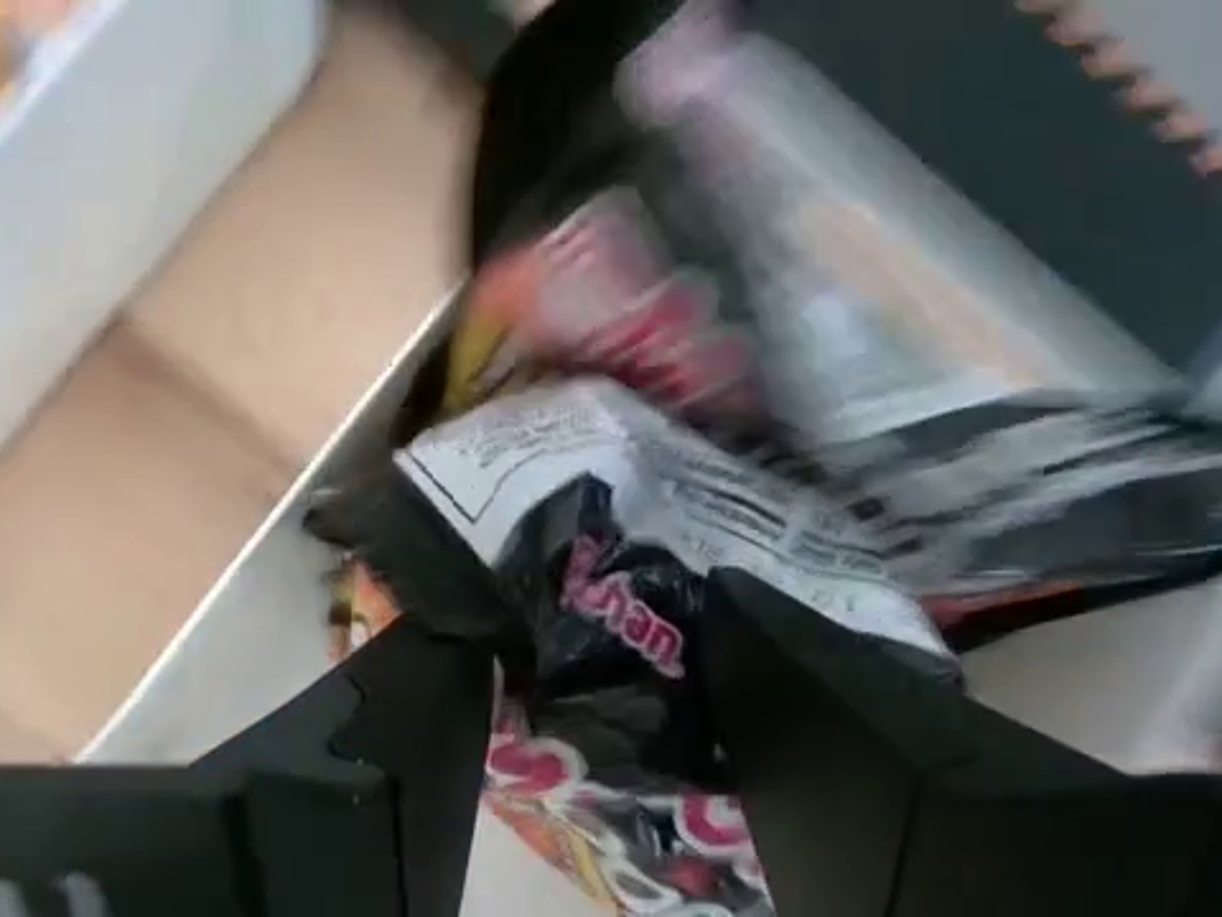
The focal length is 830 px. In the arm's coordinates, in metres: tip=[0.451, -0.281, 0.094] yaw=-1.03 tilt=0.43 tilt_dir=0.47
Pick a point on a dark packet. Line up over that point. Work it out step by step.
Dark packet: at (607, 625)
Going straight down, the gripper lands at: (601, 605)
Offset right in the image ≈ -0.002 m
Offset up in the image ≈ 0.000 m
Image right, in the arm's axes = (cos(yaw), sin(yaw)) = (cos(-1.03), sin(-1.03)) = (0.515, -0.857)
Image up, in the arm's axes = (-sin(yaw), cos(yaw)) = (0.857, 0.515)
Move = offset right × image right + offset up × image up = -0.002 × (0.515, -0.857) + 0.000 × (0.857, 0.515) = (-0.001, 0.002) m
Goal = tip + move = (0.451, -0.281) + (-0.001, 0.002) = (0.450, -0.279) m
Distance to move = √((-0.001)² + 0.002²) = 0.002 m
Lined up to begin with (within 0.02 m)? 0.002 < 0.02, so yes
